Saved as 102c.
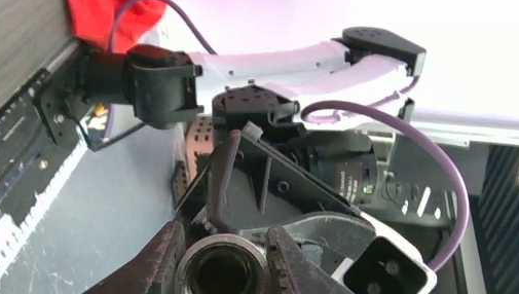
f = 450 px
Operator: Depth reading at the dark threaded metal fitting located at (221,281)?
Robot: 121mm
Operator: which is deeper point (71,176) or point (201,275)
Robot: point (71,176)
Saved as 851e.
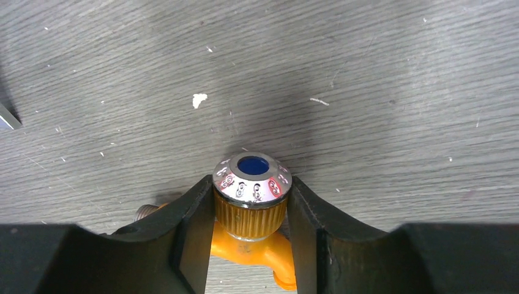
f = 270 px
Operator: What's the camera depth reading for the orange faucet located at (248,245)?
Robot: 144mm
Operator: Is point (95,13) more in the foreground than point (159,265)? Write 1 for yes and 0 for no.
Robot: 0
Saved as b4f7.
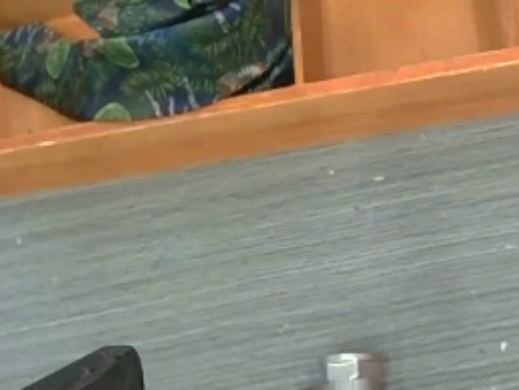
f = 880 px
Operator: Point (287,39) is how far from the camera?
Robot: 362mm
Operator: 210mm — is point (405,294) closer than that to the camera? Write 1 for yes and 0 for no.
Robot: 0
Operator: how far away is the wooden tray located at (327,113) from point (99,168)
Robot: 110mm
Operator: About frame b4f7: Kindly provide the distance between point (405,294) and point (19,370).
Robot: 179mm
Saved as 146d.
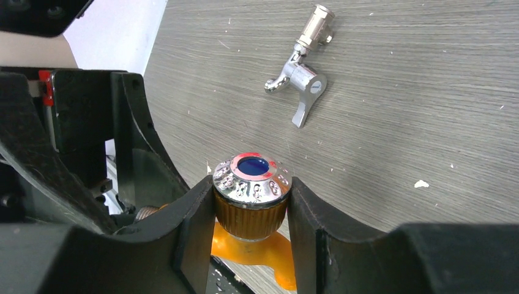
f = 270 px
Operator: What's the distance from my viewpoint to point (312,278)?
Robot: 81mm
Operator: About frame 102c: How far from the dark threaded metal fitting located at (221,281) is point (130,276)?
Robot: 34mm
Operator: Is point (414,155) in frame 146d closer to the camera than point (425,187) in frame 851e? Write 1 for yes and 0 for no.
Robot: 0
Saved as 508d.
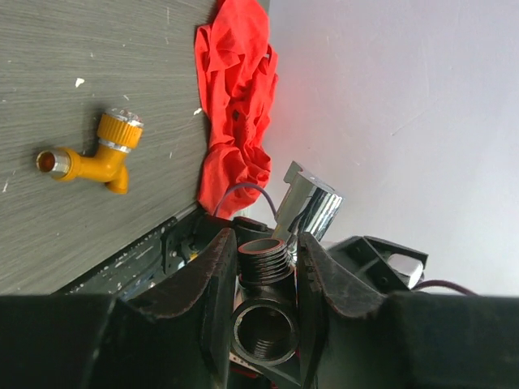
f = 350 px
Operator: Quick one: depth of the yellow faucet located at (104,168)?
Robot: 325mm
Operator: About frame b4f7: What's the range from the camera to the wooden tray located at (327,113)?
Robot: 366mm
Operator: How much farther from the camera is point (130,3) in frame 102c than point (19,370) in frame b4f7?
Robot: 138mm
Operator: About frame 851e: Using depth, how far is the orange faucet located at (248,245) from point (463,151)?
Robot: 118mm
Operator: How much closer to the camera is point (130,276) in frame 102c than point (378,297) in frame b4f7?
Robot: 272mm
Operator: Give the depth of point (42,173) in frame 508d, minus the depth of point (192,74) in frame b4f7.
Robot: -68mm
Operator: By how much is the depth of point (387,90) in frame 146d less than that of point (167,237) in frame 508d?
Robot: 252mm
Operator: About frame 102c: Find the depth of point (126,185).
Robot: 711mm
